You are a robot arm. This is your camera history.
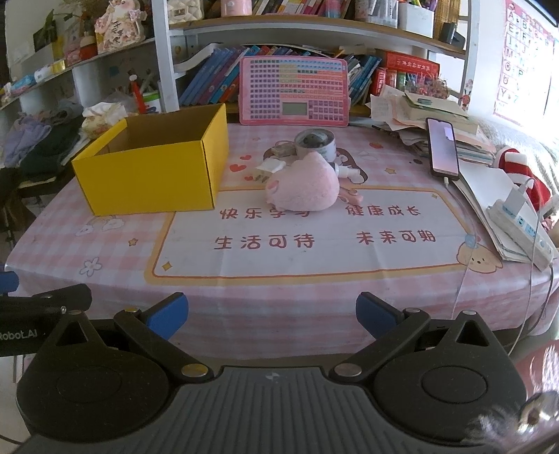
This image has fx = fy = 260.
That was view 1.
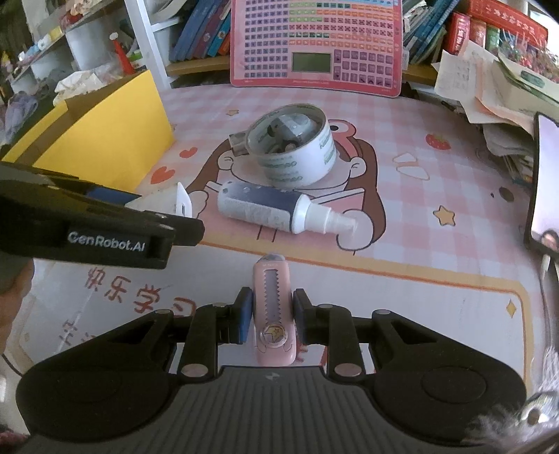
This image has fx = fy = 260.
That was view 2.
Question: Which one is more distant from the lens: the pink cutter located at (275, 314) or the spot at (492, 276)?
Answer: The spot at (492, 276).

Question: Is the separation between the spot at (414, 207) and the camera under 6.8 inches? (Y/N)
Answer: N.

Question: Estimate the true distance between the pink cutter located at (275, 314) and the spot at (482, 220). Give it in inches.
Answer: 9.2 inches.

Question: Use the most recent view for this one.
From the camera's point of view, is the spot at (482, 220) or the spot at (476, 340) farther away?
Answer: The spot at (482, 220).

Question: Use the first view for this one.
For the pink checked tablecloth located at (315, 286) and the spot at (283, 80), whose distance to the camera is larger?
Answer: The spot at (283, 80).

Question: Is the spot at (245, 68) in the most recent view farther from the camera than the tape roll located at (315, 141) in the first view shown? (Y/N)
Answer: N.

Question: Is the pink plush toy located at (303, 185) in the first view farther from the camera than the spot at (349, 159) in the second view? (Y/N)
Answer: Y.

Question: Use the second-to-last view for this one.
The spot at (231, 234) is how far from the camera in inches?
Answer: 14.4 inches.

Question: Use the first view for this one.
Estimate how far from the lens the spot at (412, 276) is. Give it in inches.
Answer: 11.8 inches.

